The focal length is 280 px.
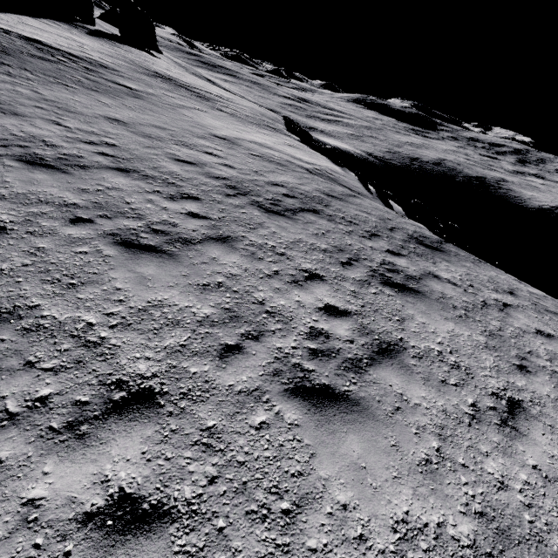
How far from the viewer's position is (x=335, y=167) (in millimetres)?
17172

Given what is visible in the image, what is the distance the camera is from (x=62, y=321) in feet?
12.0

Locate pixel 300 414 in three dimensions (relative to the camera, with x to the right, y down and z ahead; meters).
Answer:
(0.27, 1.71, 3.53)

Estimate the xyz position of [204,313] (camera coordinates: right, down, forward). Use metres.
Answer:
(-1.18, 0.55, 4.43)

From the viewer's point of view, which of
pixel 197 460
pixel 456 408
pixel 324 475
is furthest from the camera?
pixel 456 408

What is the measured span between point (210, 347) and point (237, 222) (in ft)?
13.4

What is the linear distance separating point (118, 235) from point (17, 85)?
37.0ft

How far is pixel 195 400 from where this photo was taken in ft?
10.9

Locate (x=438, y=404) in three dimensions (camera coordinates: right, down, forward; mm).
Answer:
(2437, 1916, 4273)

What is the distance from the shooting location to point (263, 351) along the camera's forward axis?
13.6ft

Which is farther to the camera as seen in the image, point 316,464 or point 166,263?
point 166,263

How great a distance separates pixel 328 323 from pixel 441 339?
2.48 m

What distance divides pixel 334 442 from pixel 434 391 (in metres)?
2.12

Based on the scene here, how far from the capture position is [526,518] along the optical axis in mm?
3271

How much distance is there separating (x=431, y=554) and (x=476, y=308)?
5.95 metres

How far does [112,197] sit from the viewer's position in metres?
6.50

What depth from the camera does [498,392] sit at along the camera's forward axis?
4840 millimetres

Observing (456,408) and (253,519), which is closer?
(253,519)

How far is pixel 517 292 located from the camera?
891cm

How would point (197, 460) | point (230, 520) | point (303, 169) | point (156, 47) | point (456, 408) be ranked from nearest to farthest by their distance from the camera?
point (230, 520), point (197, 460), point (456, 408), point (303, 169), point (156, 47)

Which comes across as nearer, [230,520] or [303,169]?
[230,520]

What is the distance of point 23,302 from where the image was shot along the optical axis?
3.70 metres

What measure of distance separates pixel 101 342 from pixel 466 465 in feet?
16.3
